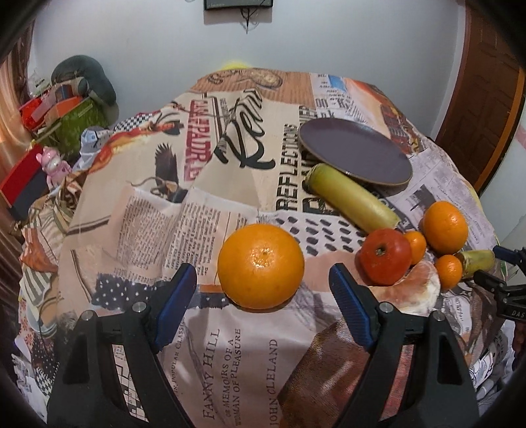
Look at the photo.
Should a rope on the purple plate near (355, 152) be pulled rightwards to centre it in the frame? no
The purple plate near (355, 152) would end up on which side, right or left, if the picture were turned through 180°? left
